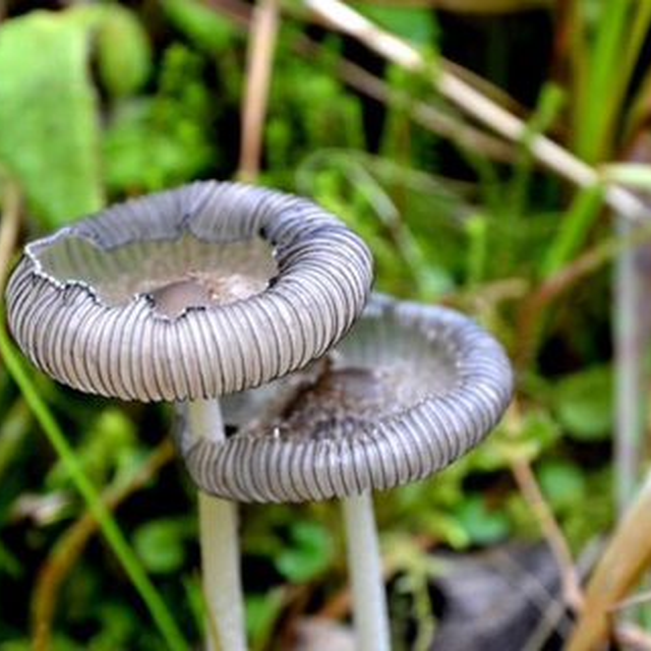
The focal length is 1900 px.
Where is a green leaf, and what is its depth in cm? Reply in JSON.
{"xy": [45, 110], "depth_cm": 19.5}
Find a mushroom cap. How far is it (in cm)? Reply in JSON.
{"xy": [190, 291], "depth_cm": 15.3}
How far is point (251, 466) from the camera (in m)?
0.153
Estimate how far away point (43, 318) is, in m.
0.142
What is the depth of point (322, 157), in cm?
21.7
